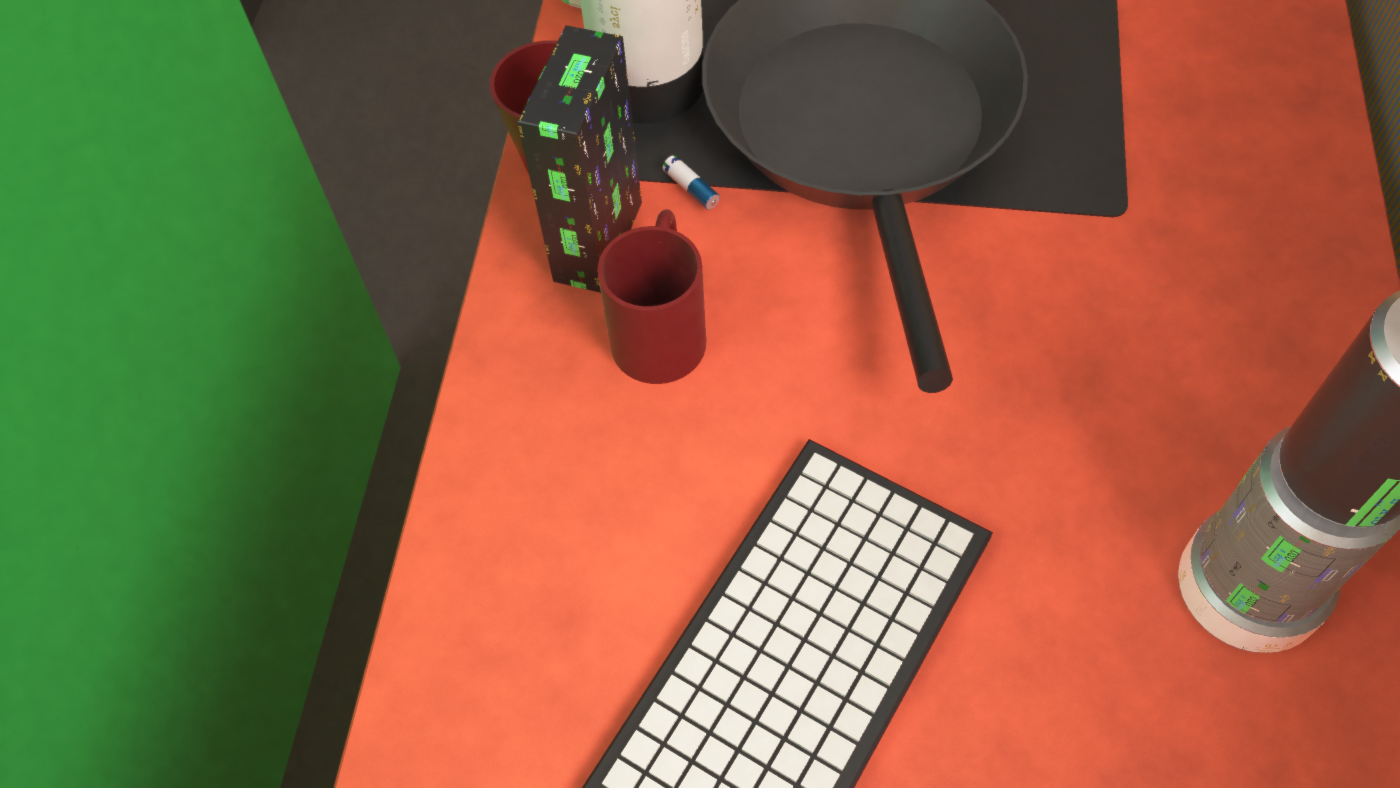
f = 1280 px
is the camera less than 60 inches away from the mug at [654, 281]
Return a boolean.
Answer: true
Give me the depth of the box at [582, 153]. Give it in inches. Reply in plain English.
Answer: From the viewpoint of this photo, the box at [582, 153] is 31.0 inches away.
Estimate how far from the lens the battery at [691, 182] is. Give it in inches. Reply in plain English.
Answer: The battery at [691, 182] sits 37.0 inches from the camera.
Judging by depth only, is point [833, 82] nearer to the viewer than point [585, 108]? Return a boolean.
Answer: false
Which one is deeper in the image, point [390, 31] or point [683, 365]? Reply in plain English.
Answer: Depth comparison of point [683, 365] and point [390, 31]: the farther is point [390, 31].
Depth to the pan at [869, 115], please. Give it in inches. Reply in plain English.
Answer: The estimated depth of the pan at [869, 115] from the camera is 38.6 inches.
